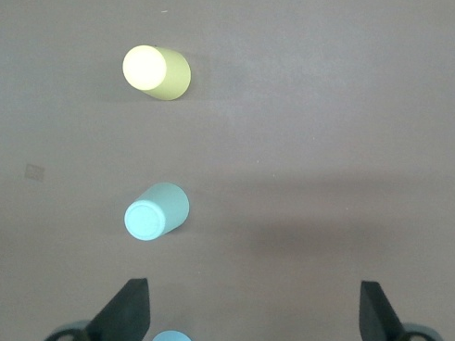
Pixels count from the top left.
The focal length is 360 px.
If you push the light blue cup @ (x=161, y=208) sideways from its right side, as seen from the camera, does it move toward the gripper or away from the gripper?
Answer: away from the gripper
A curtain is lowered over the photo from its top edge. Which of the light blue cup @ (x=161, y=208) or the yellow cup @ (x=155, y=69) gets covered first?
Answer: the yellow cup
